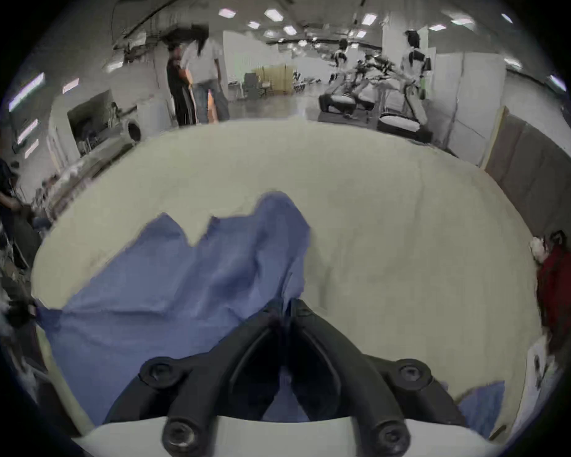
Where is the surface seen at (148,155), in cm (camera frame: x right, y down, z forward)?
(-61.6, -32.8, 58.3)

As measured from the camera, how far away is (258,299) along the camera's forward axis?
14.8 centimetres

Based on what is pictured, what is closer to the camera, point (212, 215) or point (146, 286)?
point (146, 286)

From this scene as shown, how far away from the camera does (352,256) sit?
20.5cm

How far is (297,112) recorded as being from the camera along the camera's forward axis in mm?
3095

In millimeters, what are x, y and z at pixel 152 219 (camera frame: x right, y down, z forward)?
(-254, -17, 273)

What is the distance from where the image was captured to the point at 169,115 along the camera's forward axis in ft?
6.413

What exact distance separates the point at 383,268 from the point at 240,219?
0.207 metres

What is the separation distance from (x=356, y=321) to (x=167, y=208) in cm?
35.8

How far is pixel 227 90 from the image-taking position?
16.238ft

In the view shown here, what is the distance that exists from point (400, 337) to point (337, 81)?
3.713m

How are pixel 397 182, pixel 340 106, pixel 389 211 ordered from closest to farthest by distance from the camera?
1. pixel 389 211
2. pixel 397 182
3. pixel 340 106

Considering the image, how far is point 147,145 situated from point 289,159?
3.073ft

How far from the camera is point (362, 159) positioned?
39.1cm

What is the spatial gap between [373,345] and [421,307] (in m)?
0.077

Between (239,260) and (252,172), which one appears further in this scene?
(252,172)

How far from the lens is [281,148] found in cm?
44.2

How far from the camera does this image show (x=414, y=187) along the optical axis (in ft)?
0.998

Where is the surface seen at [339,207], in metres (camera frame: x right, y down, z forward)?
(0.085, -0.033, 0.267)

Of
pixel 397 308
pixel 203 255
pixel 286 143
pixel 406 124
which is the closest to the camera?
pixel 397 308

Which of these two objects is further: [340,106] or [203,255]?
[340,106]

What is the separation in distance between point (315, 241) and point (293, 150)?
30.2 centimetres

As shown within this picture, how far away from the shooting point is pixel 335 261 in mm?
202
